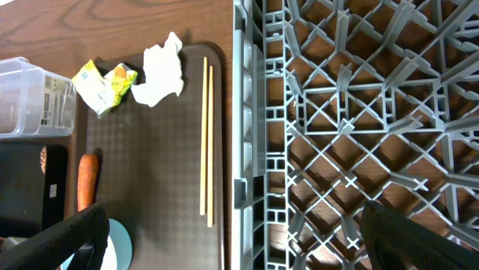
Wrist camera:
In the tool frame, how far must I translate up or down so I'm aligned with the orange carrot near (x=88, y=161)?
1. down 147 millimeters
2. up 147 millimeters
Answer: 1
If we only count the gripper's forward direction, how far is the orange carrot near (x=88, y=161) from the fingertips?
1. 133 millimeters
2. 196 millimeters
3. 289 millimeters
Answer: 3
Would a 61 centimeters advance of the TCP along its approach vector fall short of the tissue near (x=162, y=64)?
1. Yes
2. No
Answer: 2
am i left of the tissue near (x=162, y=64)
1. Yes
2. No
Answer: 2
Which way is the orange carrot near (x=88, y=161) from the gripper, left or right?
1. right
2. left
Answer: 2
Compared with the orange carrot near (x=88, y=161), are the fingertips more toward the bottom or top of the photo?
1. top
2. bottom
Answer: 2
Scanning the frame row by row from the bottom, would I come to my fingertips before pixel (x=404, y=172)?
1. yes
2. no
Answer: 1
